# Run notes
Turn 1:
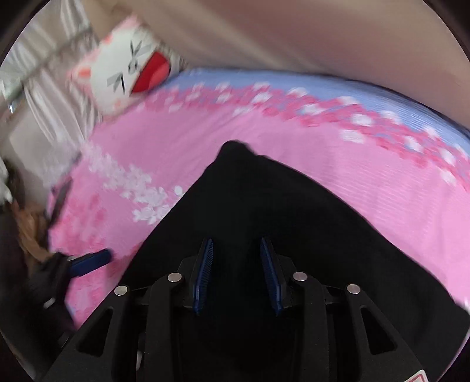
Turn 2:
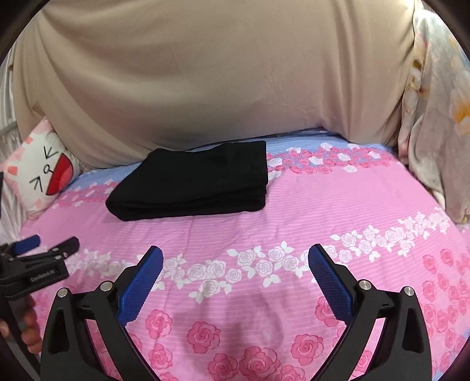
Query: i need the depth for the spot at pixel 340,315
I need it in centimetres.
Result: 6.1 centimeters
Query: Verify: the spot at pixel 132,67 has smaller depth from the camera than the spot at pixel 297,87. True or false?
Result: true
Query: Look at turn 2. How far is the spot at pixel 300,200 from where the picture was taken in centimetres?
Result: 30.2 centimeters
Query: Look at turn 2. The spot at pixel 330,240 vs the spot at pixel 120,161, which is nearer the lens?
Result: the spot at pixel 330,240
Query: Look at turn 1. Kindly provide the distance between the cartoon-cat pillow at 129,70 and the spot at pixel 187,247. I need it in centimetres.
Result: 61.4 centimeters
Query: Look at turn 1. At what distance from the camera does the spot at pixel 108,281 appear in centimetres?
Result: 15.6 centimeters
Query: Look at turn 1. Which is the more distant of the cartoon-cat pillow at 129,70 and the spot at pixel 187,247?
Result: the cartoon-cat pillow at 129,70
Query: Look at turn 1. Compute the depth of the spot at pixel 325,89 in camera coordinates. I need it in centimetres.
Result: 27.7 centimeters
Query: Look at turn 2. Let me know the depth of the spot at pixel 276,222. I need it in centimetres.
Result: 26.4 centimeters
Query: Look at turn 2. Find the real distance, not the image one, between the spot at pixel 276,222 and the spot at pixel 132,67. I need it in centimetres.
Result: 45.1 centimeters
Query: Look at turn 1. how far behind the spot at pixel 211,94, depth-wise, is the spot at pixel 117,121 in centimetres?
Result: 8.5 centimeters
